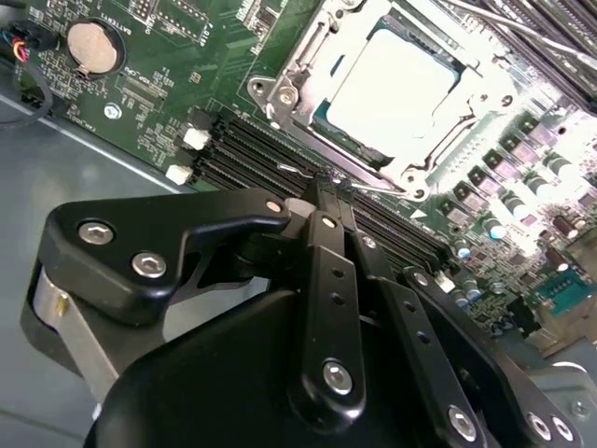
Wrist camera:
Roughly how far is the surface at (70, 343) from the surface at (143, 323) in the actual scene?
15 mm
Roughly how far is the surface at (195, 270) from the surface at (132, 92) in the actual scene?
111 mm
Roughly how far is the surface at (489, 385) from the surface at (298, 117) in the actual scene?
122 mm
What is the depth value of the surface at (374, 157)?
174 mm
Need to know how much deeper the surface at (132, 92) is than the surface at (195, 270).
71 mm
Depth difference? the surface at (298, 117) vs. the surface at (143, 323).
91 mm
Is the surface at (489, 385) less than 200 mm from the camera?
yes
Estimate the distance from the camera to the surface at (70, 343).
71 mm
